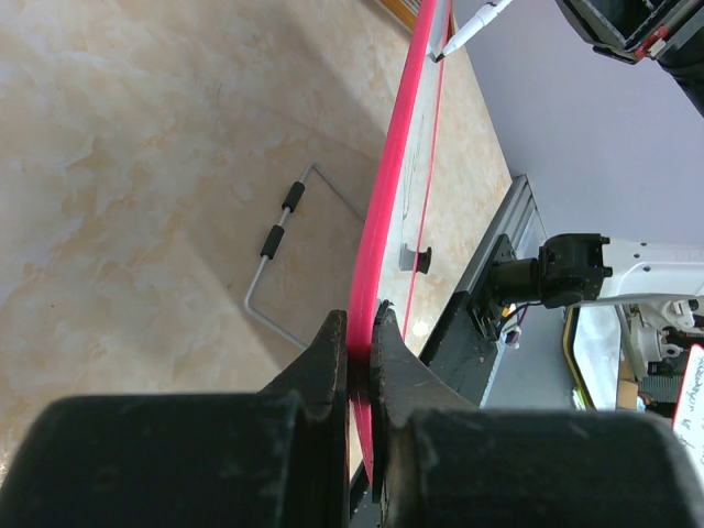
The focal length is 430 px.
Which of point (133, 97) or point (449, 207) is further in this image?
point (449, 207)

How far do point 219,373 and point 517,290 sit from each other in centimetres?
45.0

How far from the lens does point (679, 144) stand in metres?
0.686

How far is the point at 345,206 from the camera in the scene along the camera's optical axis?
402 millimetres

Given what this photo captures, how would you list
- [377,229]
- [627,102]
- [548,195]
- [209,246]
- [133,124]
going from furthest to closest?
1. [548,195]
2. [627,102]
3. [209,246]
4. [133,124]
5. [377,229]

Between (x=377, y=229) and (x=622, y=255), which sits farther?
(x=622, y=255)

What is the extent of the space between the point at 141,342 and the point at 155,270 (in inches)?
1.69

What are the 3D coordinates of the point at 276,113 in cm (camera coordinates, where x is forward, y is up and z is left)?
(35.0, 12.3, 6.6)

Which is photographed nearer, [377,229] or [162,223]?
[377,229]

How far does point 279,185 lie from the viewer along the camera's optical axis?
341 mm

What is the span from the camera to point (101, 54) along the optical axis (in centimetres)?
24.7

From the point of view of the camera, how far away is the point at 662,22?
0.255 metres

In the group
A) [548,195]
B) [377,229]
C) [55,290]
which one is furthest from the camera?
[548,195]

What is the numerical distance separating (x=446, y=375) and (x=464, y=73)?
0.482 meters

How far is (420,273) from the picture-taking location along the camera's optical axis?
1.612 ft

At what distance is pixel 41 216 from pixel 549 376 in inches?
31.64

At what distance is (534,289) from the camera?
584 millimetres

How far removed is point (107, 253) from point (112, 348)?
5.2 centimetres

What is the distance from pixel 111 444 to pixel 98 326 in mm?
225

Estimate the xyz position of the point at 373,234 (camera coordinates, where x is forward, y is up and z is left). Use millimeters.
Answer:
(117, 8, -4)

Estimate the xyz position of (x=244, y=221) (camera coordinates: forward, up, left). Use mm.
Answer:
(310, 31, 81)

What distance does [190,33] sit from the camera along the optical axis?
0.971 feet

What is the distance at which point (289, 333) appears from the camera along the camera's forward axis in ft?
1.078
